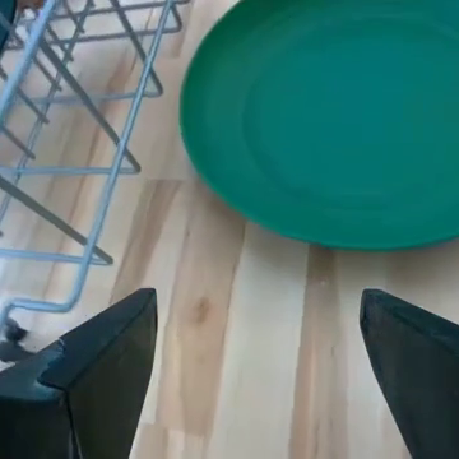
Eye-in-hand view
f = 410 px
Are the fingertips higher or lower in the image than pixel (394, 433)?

Higher.

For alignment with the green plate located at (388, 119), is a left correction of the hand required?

No.

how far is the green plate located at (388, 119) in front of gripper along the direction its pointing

19.9 cm.

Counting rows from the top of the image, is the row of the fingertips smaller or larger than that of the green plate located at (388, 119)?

Larger.

